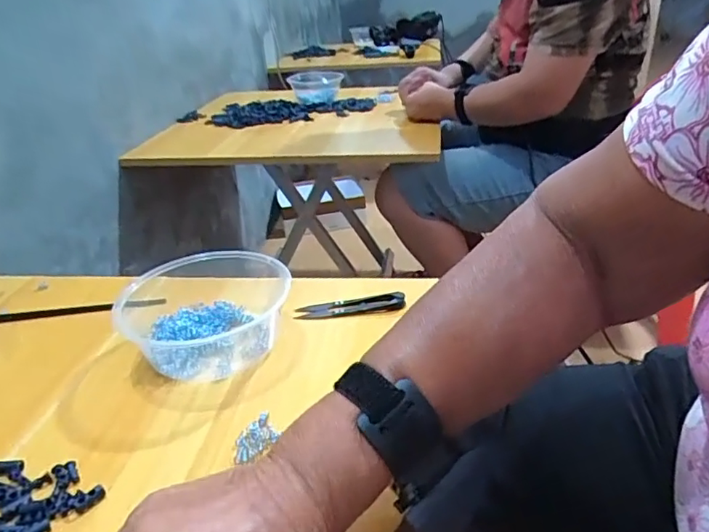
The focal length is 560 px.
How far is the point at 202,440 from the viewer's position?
39.5 centimetres

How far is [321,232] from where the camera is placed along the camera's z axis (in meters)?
1.269

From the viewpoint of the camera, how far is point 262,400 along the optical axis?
42.6 cm

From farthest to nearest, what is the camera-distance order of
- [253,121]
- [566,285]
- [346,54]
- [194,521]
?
[346,54], [253,121], [566,285], [194,521]

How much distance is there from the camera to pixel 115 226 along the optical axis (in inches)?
41.02

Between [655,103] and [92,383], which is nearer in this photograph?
[655,103]

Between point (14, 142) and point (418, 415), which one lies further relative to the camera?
point (14, 142)

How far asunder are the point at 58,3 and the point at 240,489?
3.636 feet

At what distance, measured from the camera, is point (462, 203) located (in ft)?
3.450

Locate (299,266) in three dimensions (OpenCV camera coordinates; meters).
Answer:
(-0.161, 0.001, 1.633)

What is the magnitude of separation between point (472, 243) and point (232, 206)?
786 millimetres

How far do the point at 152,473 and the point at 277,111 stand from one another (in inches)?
38.47

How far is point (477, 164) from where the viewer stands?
1.061m

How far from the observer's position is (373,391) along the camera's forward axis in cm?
28.3

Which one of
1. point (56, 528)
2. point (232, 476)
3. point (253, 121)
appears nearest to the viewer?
point (232, 476)

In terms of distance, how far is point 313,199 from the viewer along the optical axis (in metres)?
1.375

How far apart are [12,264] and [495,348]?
71.1 centimetres

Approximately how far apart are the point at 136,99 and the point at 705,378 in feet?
3.930

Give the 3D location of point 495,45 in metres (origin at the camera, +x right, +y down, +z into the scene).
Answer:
(0.288, -0.448, 1.126)

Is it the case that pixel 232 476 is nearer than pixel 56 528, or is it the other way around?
pixel 232 476

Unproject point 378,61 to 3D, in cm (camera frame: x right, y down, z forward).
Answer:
(8.3, -71.2, 193.2)

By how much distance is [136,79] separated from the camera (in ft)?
3.872

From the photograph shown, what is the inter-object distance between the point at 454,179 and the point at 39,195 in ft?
2.298
